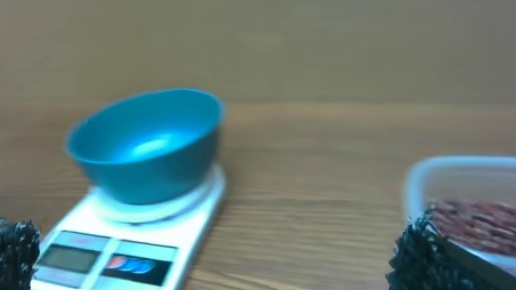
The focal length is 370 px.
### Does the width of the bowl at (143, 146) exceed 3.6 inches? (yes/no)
Yes

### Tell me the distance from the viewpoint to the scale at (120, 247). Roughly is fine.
I'd estimate 34 centimetres.

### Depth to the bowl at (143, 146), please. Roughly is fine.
Maybe 47 centimetres.

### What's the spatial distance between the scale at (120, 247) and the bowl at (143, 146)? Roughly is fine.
Just about 15 centimetres.

